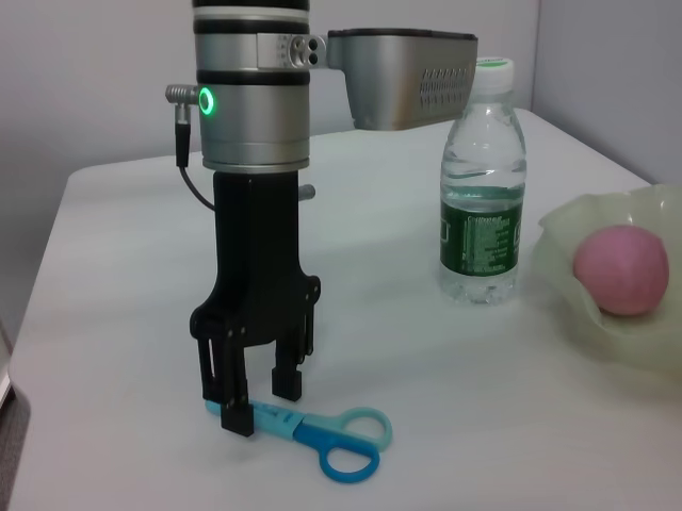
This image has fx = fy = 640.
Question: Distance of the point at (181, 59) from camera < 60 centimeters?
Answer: nope

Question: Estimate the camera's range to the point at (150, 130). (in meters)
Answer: 0.810

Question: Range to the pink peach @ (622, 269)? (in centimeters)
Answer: 45.2

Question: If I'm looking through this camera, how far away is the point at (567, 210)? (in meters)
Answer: 0.516

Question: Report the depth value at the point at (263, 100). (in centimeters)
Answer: 31.8

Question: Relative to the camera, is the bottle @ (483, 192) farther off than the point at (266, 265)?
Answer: yep

